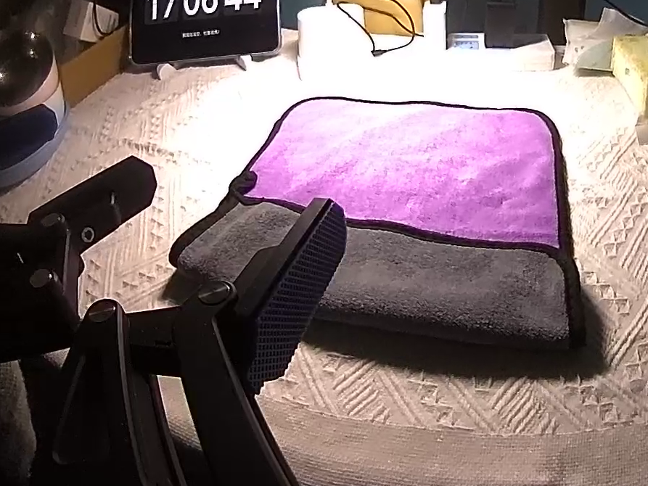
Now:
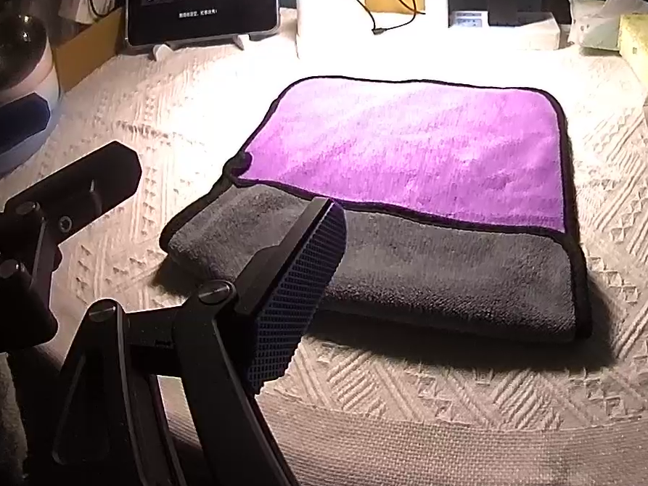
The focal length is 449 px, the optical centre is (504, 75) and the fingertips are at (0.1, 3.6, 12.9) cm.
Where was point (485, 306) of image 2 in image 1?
[484, 317]
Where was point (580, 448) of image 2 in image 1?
[577, 451]
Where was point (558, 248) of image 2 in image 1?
[553, 262]
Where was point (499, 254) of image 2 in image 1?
[497, 268]
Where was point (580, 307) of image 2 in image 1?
[574, 317]
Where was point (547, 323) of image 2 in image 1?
[543, 332]
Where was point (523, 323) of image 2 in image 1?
[520, 333]
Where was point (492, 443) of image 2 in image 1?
[492, 447]
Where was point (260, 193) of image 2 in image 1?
[266, 211]
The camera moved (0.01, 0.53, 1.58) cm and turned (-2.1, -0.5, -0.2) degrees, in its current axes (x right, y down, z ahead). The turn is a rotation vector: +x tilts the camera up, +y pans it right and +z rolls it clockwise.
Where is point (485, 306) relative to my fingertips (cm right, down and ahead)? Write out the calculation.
Same point in image 1: (484, 317)
Lens distortion: too large to triangulate
Estimated depth ≈ 23.4 cm
Right of the camera ≈ -1.1 cm
Down from the camera ≈ 13.3 cm
From the fingertips = (right, down, depth) - fingertips = (-1.1, 13.3, 23.4) - (0.1, 3.6, 12.9) = (-1.2, 9.7, 10.5) cm
Would the fingertips close on that exact spot? no
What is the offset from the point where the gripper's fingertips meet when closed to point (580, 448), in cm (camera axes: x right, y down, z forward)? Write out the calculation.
Same point in image 1: (577, 451)
Lens distortion: too large to triangulate
Estimated depth ≈ 17.1 cm
Right of the camera ≈ 4.0 cm
Down from the camera ≈ 19.5 cm
From the fingertips = (right, down, depth) - fingertips = (4.0, 19.5, 17.1) - (0.1, 3.6, 12.9) = (3.9, 15.9, 4.2) cm
Would the fingertips close on that exact spot? no
